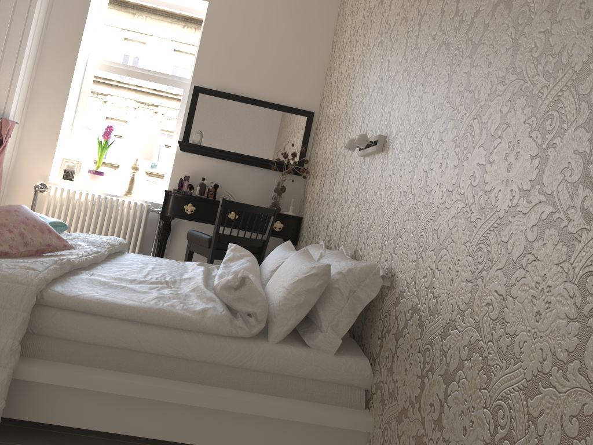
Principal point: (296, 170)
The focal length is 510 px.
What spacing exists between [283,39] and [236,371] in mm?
3351

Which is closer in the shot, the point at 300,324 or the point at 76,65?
the point at 300,324

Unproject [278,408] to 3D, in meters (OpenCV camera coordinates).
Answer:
(-0.05, 0.74, 1.59)

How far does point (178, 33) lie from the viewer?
15.3ft

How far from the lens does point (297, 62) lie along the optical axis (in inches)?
177

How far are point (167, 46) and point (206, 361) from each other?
11.7 feet

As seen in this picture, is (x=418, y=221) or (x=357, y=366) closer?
(x=418, y=221)

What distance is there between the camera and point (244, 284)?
67.5 inches

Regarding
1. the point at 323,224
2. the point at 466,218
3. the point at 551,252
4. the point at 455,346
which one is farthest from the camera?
the point at 323,224

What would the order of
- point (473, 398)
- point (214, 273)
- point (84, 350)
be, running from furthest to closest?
1. point (214, 273)
2. point (84, 350)
3. point (473, 398)

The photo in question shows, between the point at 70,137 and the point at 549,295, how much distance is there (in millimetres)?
4352

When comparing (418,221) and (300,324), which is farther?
(300,324)

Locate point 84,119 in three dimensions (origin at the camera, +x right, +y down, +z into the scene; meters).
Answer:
(-1.87, -0.45, 4.49)

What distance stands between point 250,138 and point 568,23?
138 inches

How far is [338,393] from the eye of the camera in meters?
1.69

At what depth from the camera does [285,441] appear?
5.33 ft

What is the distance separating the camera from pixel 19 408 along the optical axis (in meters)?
1.53

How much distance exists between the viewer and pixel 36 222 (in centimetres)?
200

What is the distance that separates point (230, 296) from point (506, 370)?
3.12 ft

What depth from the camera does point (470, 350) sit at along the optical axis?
3.74ft

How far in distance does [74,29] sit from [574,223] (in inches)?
169

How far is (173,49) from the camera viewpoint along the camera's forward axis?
4643 mm

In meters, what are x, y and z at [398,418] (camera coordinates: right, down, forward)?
(0.29, 0.70, 1.45)
